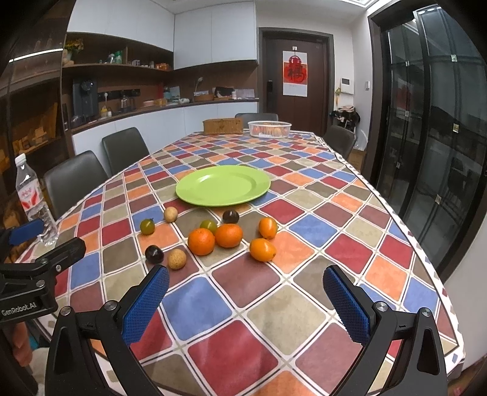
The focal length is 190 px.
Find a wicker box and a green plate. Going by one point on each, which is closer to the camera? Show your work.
Wicker box: pixel (217, 125), depth ≈ 110.2 cm
Green plate: pixel (224, 185), depth ≈ 45.2 cm
Depths: 45.2 < 110.2
Closer to the camera: green plate
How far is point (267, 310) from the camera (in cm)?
18.9
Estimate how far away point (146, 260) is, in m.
0.25
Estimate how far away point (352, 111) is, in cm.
179.0
